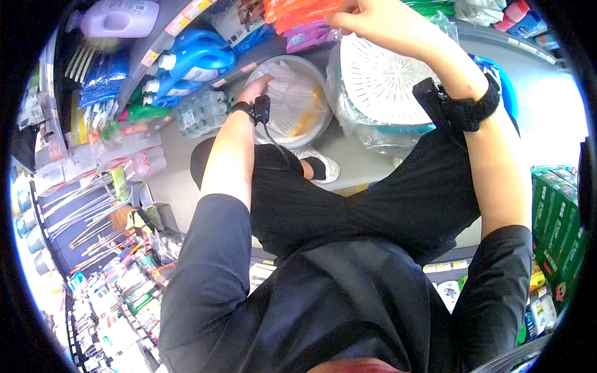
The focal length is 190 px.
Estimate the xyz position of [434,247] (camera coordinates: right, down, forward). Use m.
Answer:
(0.291, 0.145, 0.332)

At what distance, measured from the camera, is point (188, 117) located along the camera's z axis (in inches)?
28.90

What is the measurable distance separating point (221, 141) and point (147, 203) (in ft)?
7.023

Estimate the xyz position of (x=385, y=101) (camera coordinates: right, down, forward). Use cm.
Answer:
(20.1, -19.9, 40.5)

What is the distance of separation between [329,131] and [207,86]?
599 millimetres

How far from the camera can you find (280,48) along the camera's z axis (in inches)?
22.53

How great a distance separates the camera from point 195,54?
477mm

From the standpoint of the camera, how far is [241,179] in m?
0.306

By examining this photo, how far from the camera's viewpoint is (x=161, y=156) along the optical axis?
131.4cm

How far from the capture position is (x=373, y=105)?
15.99 inches

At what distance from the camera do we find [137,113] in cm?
78.8

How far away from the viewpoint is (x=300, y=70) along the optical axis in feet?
1.796

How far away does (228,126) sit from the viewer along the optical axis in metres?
0.345

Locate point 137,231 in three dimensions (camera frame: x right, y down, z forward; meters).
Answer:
(-1.771, 0.525, 1.406)
